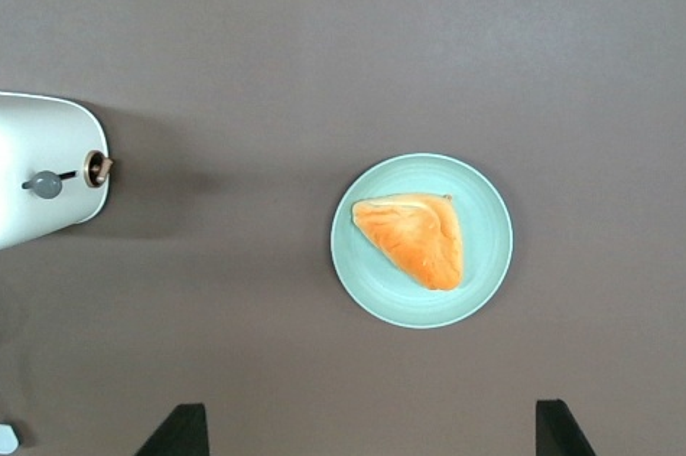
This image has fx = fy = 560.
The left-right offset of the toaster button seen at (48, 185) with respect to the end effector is 11.9 inches left.
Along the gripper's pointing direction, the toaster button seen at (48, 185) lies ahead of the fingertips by 12.6 inches.
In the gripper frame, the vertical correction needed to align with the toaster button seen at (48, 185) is 1.2 inches up.
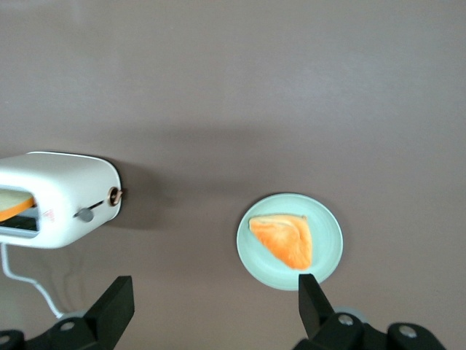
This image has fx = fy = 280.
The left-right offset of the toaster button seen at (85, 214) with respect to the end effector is 9.1 inches left.
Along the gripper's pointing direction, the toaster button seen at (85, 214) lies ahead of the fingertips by 11.1 inches.
